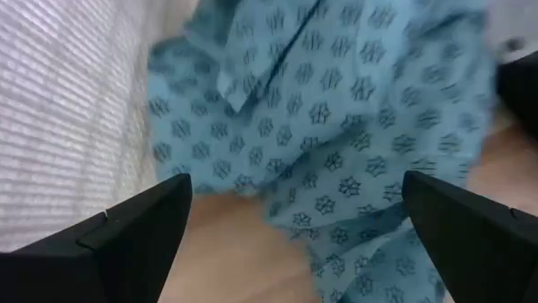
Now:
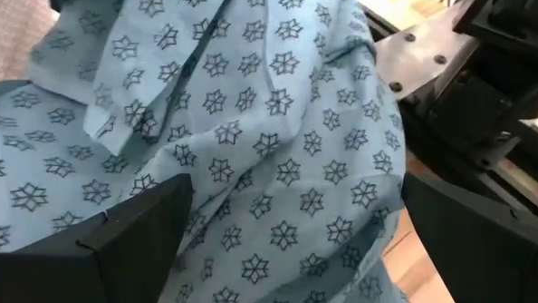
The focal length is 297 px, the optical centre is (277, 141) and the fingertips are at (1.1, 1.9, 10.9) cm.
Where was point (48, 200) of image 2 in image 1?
[190, 132]
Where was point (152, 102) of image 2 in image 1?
[261, 75]
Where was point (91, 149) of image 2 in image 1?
[219, 97]
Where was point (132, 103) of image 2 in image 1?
[248, 75]
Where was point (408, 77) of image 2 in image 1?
out of view
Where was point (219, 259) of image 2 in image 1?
[300, 193]
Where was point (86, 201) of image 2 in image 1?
[212, 136]
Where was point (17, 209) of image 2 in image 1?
[174, 135]
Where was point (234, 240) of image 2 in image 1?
[311, 184]
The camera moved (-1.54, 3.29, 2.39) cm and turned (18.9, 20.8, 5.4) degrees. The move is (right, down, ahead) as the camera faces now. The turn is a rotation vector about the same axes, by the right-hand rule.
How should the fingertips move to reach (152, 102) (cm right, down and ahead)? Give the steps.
Match in image 1: (261, 75)
Lens distortion: small
With the camera's turn undone = (261, 75) rotated by (-18.9, -20.8, -5.4) degrees = (144, 181)
Parallax in y = 181 - 102 = 79 px
Pixels from centre = 181 - 141 = 40 px
Depth = (focal length × move down - pixels from centre × move ahead) / parallax = (297 × 3.29 - 40 × 2.39) / 79 = (977.13 - 95.6) / 79 = 881.53 / 79 = 11.2 cm
Right of the camera = (x - centre x) × depth / focal length = (152 - 277) × 11.2 / 297 = -4.7 cm
Down from the camera = (y - centre y) × depth / focal length = (102 - 141) × 11.2 / 297 = -1.5 cm
From the fingertips = (right, down, depth) - fingertips = (-4.7, -1.5, 11.2) - (1.1, 1.9, 10.9) = (-5.8, -3.4, 0.3) cm
Is that point where the fingertips would close? no
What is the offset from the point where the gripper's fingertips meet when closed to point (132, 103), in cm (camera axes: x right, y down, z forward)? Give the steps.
Match in image 1: (248, 75)
Lens distortion: small
With the camera's turn undone = (248, 75) rotated by (-18.9, -20.8, -5.4) degrees = (128, 182)
Parallax in y = 182 - 103 = 79 px
Pixels from centre = 182 - 141 = 41 px
Depth = (focal length × move down - pixels from centre × move ahead) / parallax = (297 × 3.29 - 41 × 2.39) / 79 = (977.13 - 97.99) / 79 = 879.14 / 79 = 11.1 cm
Right of the camera = (x - centre x) × depth / focal length = (132 - 277) × 11.1 / 297 = -5.4 cm
Down from the camera = (y - centre y) × depth / focal length = (103 - 141) × 11.1 / 297 = -1.4 cm
From the fingertips = (right, down, depth) - fingertips = (-5.4, -1.4, 11.1) - (1.1, 1.9, 10.9) = (-6.5, -3.3, 0.2) cm
Is that point where the fingertips would close? no
